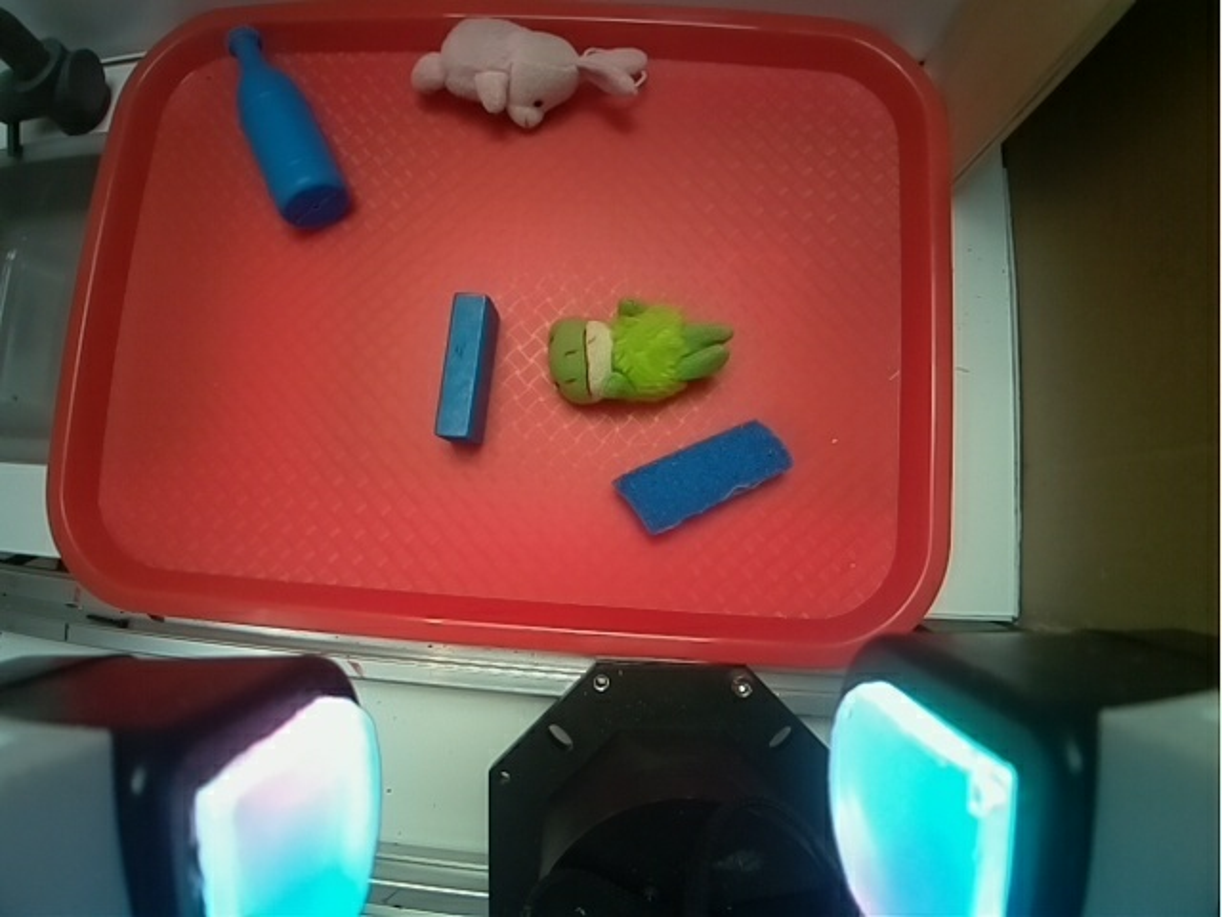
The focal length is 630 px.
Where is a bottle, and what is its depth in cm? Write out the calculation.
Position in the image: (281, 132)
Opposite edges: (248, 142), (310, 113)
Span in the image = √((310 - 248)² + (142 - 113)²) = 68 px
Physical span ≈ 3.2 cm
Depth = focal length · physical span / span in the image = 630 · 3.2 / 68 = 29.6 cm
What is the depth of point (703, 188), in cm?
29.7
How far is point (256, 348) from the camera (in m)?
0.296
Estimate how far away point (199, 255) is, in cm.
30.0
